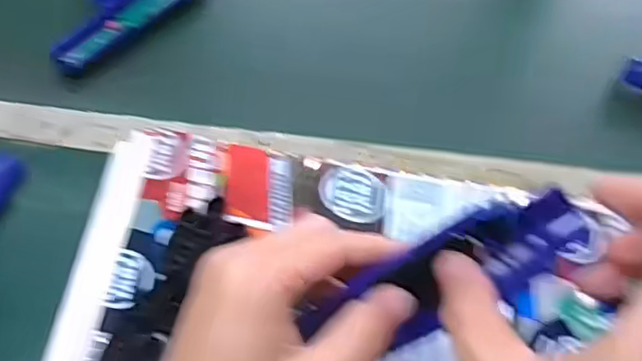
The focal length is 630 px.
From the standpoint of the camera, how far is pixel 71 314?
0.383 m

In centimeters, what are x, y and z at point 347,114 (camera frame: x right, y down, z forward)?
(3.7, -10.6, 102.4)

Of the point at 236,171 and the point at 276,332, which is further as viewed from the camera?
the point at 236,171

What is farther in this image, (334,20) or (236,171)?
(334,20)

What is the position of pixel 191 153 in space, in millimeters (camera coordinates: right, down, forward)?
(-95, -20, 451)

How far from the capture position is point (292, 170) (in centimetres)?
46.1

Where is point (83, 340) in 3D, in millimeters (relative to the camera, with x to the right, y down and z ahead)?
(-147, 99, 377)

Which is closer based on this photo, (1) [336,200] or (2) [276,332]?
(2) [276,332]

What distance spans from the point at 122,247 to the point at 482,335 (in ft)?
0.824

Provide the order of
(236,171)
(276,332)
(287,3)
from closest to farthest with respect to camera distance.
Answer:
(276,332)
(236,171)
(287,3)

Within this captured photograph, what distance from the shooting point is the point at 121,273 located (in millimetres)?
403

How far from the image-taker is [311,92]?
3.261ft

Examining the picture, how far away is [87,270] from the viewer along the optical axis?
40.0 cm

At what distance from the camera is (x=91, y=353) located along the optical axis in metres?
0.374

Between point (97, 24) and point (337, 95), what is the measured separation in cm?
53.8

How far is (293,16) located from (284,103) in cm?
13.5

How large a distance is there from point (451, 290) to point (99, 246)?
24.6cm

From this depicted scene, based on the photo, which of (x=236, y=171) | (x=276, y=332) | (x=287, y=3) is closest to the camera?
(x=276, y=332)

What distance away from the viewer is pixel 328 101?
39.73 inches

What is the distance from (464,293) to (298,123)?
0.763m

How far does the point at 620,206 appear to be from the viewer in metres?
0.245

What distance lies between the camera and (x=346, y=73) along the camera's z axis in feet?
3.274

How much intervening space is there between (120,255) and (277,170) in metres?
0.127
